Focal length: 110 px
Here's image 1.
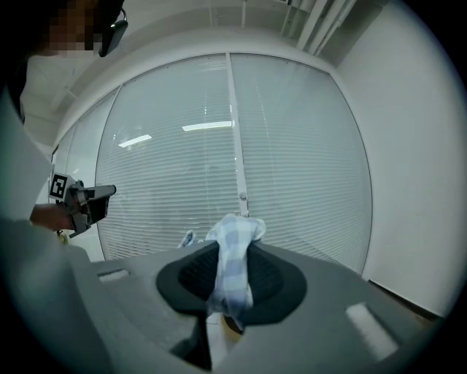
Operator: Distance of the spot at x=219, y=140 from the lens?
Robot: 0.571 metres
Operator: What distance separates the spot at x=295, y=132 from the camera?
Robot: 0.588 metres
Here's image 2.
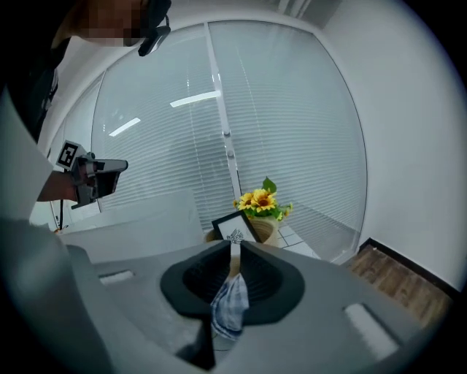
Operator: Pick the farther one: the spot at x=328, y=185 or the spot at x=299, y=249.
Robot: the spot at x=328, y=185
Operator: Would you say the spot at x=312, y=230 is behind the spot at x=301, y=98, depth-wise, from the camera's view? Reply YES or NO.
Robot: YES
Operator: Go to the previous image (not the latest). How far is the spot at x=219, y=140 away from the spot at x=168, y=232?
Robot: 0.580 metres
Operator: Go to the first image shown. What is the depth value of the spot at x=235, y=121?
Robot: 0.567 metres
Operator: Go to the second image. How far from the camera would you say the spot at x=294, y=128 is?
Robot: 0.545 metres
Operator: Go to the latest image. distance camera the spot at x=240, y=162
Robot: 0.552 metres
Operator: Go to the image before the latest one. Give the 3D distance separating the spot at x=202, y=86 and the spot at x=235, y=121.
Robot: 0.406 metres
